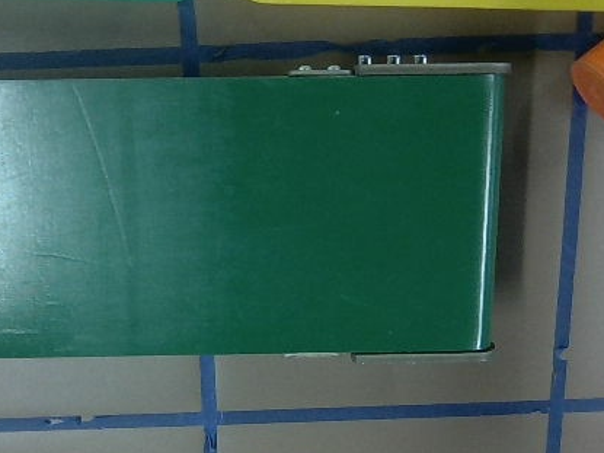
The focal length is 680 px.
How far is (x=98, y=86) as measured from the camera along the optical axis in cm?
34.4

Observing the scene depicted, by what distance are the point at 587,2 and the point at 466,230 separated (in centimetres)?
14.8

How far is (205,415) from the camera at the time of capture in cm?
45.7

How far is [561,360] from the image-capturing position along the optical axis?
1.517ft

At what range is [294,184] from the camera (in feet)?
1.177

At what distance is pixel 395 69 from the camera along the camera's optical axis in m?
0.348

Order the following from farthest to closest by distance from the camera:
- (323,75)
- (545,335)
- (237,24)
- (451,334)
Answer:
1. (545,335)
2. (237,24)
3. (451,334)
4. (323,75)

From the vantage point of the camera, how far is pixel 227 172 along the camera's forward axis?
35.6 cm

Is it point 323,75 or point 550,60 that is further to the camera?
point 550,60

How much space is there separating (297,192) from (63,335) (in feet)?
0.496

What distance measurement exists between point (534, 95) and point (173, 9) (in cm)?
22.5

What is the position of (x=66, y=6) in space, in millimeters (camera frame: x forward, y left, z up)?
(401, 139, 130)

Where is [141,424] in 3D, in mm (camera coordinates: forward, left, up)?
(456, 110, -136)

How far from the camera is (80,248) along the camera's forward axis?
1.180ft

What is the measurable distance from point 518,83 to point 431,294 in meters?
0.149

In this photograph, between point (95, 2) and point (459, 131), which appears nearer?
point (459, 131)

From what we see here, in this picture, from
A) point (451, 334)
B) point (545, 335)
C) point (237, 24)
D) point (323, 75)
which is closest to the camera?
point (323, 75)

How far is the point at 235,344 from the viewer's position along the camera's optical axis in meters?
0.372

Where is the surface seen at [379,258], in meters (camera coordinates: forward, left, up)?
(0.368, -0.042, -0.017)

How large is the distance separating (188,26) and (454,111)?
16.6 centimetres

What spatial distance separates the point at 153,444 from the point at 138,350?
123 millimetres

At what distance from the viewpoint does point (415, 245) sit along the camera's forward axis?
1.208ft

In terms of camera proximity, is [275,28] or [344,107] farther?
[275,28]
